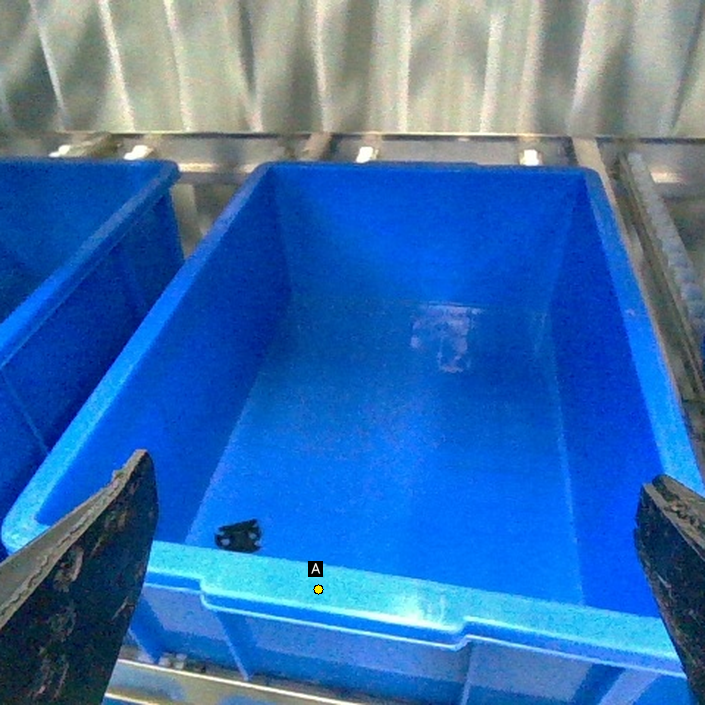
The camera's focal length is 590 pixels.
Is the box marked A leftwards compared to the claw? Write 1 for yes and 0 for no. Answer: 1
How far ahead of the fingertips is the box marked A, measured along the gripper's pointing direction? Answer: about 3.9 in
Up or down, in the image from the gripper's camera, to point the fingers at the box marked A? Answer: down
